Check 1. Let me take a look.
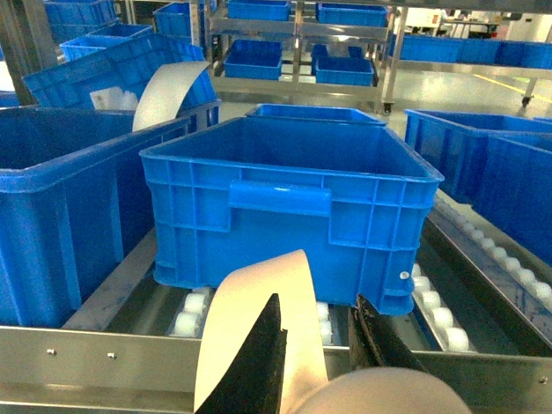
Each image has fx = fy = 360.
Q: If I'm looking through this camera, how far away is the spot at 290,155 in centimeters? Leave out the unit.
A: 78
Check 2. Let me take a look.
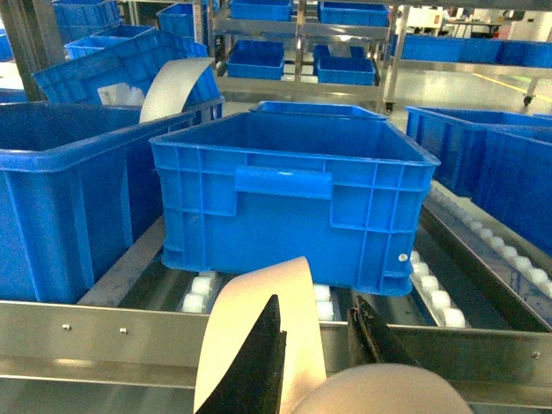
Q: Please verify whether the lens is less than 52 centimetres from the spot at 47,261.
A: Yes.
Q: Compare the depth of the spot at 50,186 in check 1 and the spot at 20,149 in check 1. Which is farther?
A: spot at 20,149 in check 1
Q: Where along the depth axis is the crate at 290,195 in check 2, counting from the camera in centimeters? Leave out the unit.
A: 39
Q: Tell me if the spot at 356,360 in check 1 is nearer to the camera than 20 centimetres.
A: Yes.
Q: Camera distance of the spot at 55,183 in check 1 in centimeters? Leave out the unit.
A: 30
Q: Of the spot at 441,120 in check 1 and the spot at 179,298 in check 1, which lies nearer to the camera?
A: spot at 179,298 in check 1
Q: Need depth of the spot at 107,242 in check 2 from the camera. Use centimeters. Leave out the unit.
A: 41
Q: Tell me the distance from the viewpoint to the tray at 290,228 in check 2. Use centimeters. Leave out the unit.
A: 40
